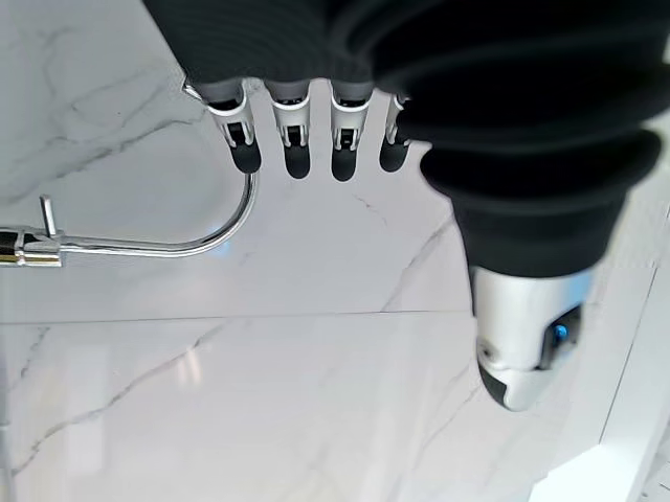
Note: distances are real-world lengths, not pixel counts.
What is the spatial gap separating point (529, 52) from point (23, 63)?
572 mm

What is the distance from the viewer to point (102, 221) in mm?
455

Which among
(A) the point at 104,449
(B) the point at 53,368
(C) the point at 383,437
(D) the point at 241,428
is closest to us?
(B) the point at 53,368

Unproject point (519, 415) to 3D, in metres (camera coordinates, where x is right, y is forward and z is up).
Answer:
(0.620, 1.147, -0.511)

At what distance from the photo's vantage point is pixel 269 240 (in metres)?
0.57

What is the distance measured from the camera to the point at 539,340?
121 millimetres

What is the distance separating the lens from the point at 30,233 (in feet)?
1.04

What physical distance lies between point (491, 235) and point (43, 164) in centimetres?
54.7

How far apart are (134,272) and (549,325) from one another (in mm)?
533

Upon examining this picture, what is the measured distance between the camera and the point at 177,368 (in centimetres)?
54.1

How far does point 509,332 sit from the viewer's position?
0.11 m

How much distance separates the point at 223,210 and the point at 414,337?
0.53m

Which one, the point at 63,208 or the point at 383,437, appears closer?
the point at 63,208

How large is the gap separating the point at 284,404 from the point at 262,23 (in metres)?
0.68

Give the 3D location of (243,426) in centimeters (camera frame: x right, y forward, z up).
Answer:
(-18.7, 61.9, -29.5)

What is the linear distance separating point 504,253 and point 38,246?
0.41 metres

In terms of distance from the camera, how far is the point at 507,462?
1166 millimetres

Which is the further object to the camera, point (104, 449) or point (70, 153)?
point (104, 449)

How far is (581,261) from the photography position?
8.4cm

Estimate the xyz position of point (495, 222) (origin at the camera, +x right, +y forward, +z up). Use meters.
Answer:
(0.034, 0.073, 0.011)

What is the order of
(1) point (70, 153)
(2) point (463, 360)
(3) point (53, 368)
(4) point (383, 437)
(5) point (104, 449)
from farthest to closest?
(2) point (463, 360) > (4) point (383, 437) > (5) point (104, 449) > (3) point (53, 368) > (1) point (70, 153)

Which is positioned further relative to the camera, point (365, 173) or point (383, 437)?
point (383, 437)

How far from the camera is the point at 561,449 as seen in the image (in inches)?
55.16
